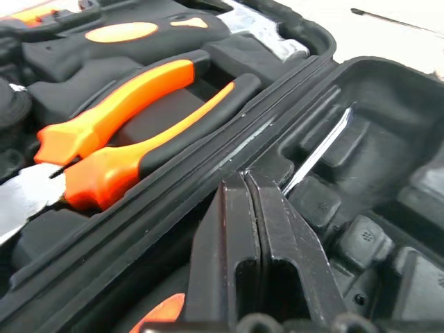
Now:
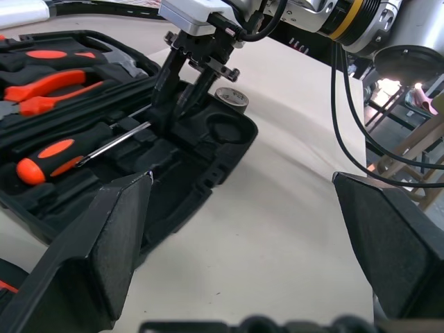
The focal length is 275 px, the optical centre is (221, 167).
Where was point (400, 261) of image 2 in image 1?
on the gripper
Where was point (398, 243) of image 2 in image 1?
on the gripper
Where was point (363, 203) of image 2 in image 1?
on the gripper
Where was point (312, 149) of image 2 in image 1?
out of view
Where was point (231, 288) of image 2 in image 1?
out of view
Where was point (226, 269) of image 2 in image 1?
out of view
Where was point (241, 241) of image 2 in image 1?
out of view
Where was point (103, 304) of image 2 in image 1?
on the gripper
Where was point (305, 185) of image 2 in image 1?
out of view
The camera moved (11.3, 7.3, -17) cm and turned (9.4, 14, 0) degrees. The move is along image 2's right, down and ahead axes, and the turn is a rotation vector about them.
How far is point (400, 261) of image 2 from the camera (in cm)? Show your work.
In image 1: it moves with the camera, so can't triangulate
Estimated depth ~ 6.6 cm
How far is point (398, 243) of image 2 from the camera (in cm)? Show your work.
In image 1: it moves with the camera, so can't triangulate
Estimated depth ~ 6.7 cm
